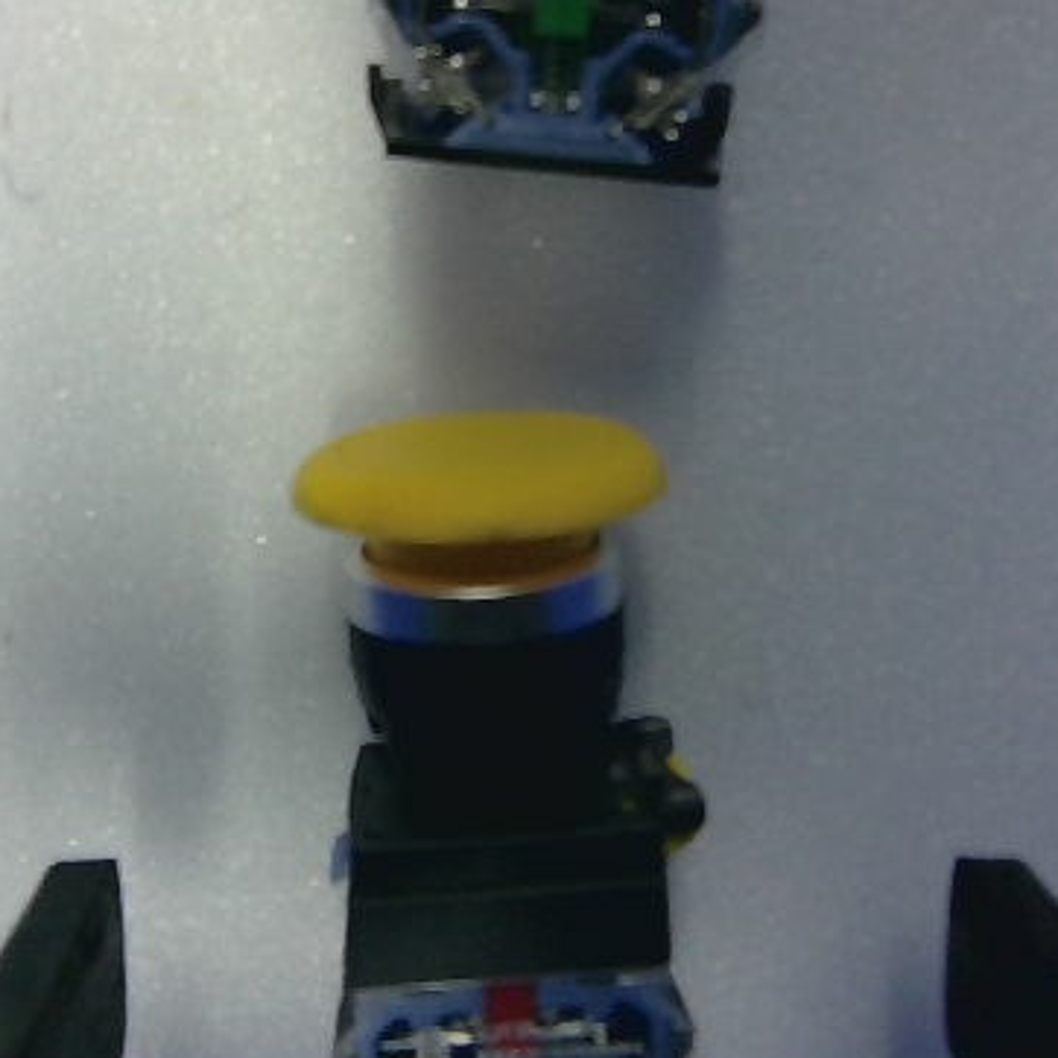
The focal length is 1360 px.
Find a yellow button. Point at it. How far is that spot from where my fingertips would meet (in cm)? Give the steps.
Where the fingertips would meet: pixel (548, 886), depth ≈ 16.0 cm
Yellow button: pixel (451, 480), depth ≈ 14.5 cm
Ahead = object depth − fingertip depth = 14.5 − 16.0 = -1.5 cm
Right of the fingertips ≈ -1.2 cm
Down from the fingertips ≈ -4.9 cm
Straight-line distance = √(ahead² + right² + down²) = √((-1.5)² + (-1.2)² + (-4.9)²) = 5.3 cm
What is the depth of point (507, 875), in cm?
13.9
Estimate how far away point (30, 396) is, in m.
0.161
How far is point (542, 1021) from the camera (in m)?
0.138
